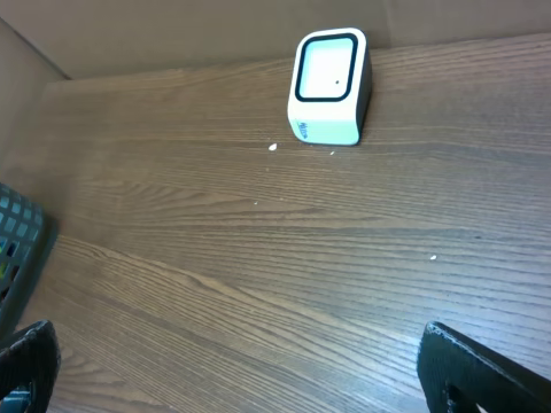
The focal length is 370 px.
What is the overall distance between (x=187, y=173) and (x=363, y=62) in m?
0.31

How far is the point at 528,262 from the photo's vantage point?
0.37 metres

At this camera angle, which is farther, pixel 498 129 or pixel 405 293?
pixel 498 129

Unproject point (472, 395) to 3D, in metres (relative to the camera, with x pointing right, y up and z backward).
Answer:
(0.039, -0.038, -0.079)

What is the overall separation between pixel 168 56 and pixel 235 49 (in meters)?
0.16

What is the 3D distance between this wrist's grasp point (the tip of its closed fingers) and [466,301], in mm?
346

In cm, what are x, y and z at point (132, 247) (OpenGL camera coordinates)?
(-22.8, -6.5, -57.2)

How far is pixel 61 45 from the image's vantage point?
80.1 cm

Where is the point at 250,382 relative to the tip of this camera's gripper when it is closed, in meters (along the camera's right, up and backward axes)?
(-0.018, -0.164, -0.325)

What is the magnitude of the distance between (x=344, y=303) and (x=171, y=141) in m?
0.41

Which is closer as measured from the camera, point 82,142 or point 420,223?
point 420,223

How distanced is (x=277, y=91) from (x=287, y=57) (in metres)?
0.07

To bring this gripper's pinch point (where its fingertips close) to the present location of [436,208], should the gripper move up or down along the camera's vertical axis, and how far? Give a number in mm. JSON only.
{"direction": "up", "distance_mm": 33}

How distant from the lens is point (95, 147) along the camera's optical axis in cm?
72.5

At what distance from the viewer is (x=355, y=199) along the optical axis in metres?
0.46

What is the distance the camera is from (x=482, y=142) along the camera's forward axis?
0.43 m

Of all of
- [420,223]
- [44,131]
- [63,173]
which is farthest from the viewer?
[44,131]

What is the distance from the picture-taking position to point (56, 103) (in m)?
0.87

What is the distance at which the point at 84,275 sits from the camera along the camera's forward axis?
58.8 cm

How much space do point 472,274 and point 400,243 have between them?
7.3 cm

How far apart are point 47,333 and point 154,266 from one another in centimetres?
47.4

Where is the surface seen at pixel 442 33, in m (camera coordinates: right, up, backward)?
(0.213, 0.223, -0.500)

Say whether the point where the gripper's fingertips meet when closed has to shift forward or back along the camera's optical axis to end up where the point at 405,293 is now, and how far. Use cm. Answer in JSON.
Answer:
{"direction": "forward", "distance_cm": 30.5}

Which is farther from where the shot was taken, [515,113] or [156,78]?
[156,78]

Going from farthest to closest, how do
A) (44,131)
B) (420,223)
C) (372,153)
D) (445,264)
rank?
1. (44,131)
2. (372,153)
3. (420,223)
4. (445,264)

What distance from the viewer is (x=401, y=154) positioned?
0.47 m

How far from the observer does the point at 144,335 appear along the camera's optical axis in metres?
0.50
